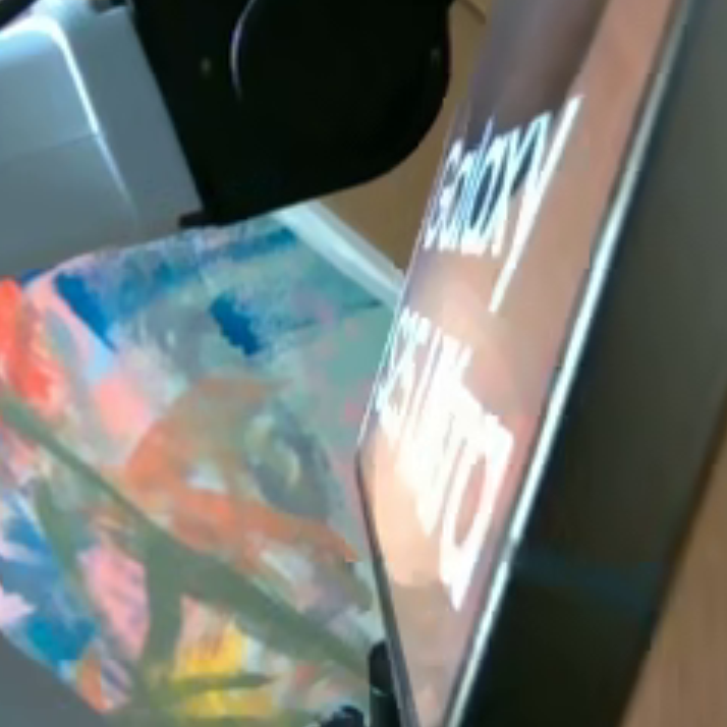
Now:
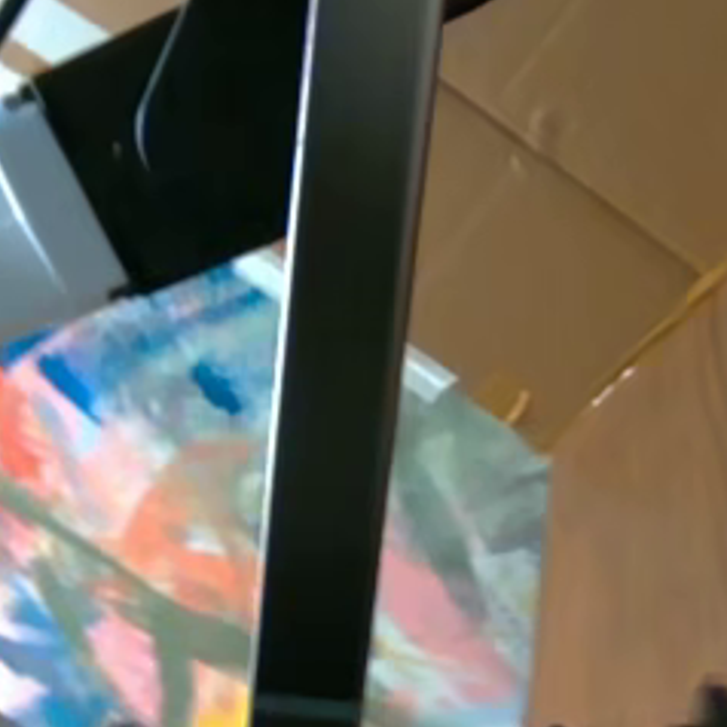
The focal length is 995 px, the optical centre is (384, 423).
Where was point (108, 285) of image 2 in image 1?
[181, 211]
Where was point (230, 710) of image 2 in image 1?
[217, 649]
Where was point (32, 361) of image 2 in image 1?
[49, 279]
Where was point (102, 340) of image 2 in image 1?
[123, 265]
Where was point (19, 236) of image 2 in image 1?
[92, 149]
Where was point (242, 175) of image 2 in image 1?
[344, 106]
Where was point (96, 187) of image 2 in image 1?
[182, 105]
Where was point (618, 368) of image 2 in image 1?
hidden
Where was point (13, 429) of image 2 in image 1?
[25, 346]
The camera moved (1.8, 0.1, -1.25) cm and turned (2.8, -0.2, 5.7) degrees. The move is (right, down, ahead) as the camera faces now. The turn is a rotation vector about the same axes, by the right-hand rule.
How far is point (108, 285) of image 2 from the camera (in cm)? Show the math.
In image 1: (181, 211)
Lens distortion: small
With the camera's turn undone = (181, 211) rotated by (-2.8, 0.2, -5.7) degrees = (169, 282)
Shift in x = 169 - 108 = 61 px
Pixels from centre = 169 - 384 = -215 px
Depth = (focal length * move right - pixels from centre * move ahead) / shift = (995 * 1.8 - (-215) * (-1.25)) / 61 = (1791 - 268.75) / 61 = 1522.25 / 61 = 25.0 cm
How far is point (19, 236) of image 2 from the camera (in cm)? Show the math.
In image 1: (92, 149)
Lens distortion: small
With the camera's turn undone = (92, 149) rotated by (-2.8, 0.2, -5.7) degrees = (76, 230)
Shift in x = 76 - 19 = 57 px
Pixels from centre = 76 - 384 = -308 px
Depth = (focal length * move right - pixels from centre * move ahead) / shift = (995 * 1.8 - (-308) * (-1.25)) / 57 = (1791 - 385) / 57 = 1406 / 57 = 24.7 cm
